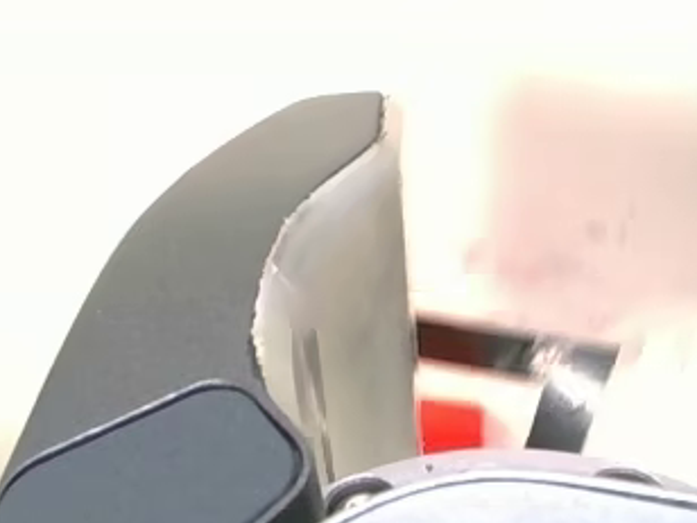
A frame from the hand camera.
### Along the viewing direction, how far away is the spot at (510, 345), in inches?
10.6 in

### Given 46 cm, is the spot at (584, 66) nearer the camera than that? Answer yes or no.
yes

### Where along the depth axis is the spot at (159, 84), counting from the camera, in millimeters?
237 mm

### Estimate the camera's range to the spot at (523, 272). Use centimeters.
25.4 cm

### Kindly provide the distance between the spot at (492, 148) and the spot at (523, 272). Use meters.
0.041 m

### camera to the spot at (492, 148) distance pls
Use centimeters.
23.4 cm

